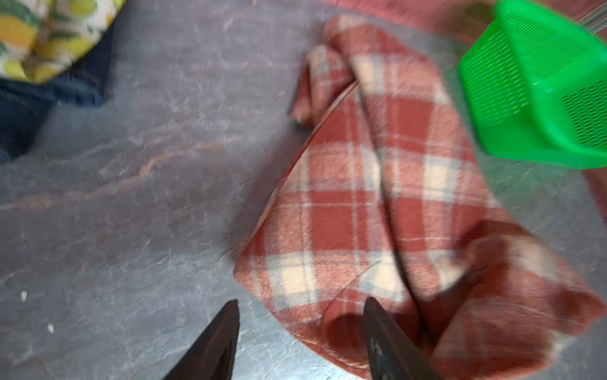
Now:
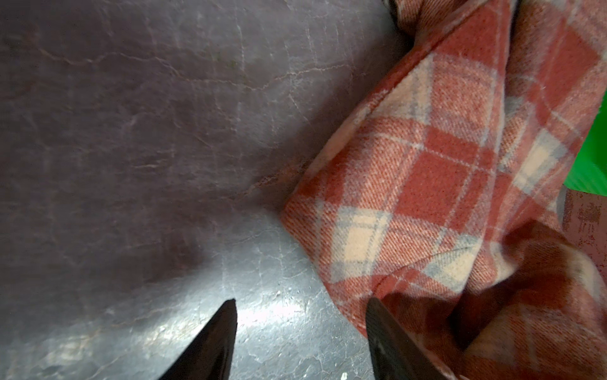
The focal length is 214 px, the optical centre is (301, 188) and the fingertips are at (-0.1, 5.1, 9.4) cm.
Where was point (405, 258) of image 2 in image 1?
[339, 282]
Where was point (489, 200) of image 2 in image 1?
[377, 222]
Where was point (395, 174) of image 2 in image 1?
[299, 225]
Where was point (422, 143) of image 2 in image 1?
[309, 202]
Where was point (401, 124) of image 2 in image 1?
[291, 196]
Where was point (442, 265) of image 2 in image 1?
[370, 281]
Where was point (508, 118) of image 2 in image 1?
[383, 161]
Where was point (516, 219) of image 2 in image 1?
[457, 224]
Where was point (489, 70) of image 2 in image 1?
[345, 143]
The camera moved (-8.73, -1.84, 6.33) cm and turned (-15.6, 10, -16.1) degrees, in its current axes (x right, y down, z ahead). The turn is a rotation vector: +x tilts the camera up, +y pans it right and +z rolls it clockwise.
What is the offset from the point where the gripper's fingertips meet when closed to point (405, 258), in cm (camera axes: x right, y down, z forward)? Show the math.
Match in image 1: (339, 282)
Lens distortion: small
With the camera's turn undone = (339, 282) rotated by (15.6, -10, 16.1) degrees = (283, 220)
Disparity in x = 283 - 405 = -122 px
Pixels from centre = 283 - 301 = -18 px
Depth = (focal length · move right - pixels from centre · move ahead) / disparity = (214 · (-8.73) - (-18) · 6.33) / (-122) = (-1868.22 - (-113.94)) / (-122) = -1754.28 / (-122) = 14.4 cm
Right of the camera ≈ 7.0 cm
Down from the camera ≈ 4.4 cm
From the fingertips = (right, down, depth) - fingertips = (7.0, 4.4, 14.4) - (-0.1, 5.1, 9.4) = (7.1, -0.7, 5.0) cm
Between the fingers? no
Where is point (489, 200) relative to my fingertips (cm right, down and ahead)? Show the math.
Match in image 1: (377, 222)
Lens distortion: small
With the camera's turn undone = (377, 222) rotated by (15.6, -10, 16.1) degrees = (333, 177)
Disparity in x = 333 - 489 = -156 px
Pixels from centre = 333 - 301 = 32 px
Depth = (focal length · move right - pixels from centre · move ahead) / disparity = (214 · (-8.73) - 32 · 6.33) / (-156) = (-1868.22 - 202.56) / (-156) = -2070.78 / (-156) = 13.3 cm
Right of the camera = (x - centre x) · depth / focal length = (489 - 301) · 13.3 / 214 = 11.7 cm
Down from the camera = (y - centre y) · depth / focal length = (200 - 188) · 13.3 / 214 = 0.7 cm
From the fingertips = (right, down, depth) - fingertips = (11.7, 0.7, 13.3) - (-0.1, 5.1, 9.4) = (11.8, -4.4, 3.9) cm
Between the fingers? no
